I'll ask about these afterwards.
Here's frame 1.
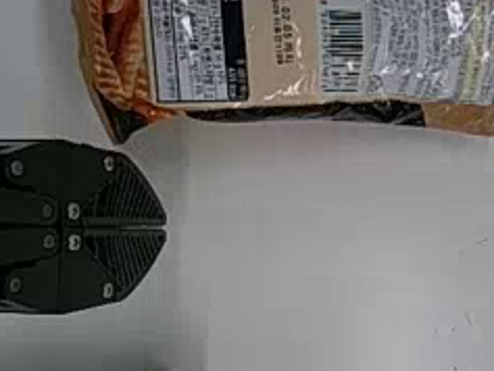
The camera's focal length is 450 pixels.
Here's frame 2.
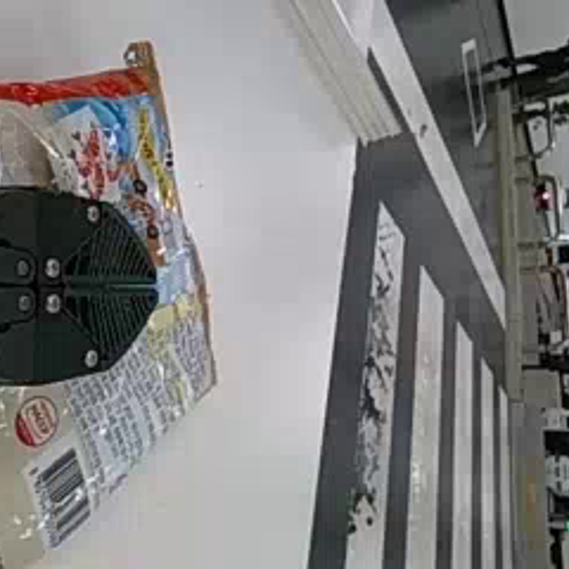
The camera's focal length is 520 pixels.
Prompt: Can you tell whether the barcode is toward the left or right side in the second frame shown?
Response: left

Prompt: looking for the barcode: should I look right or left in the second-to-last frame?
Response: right

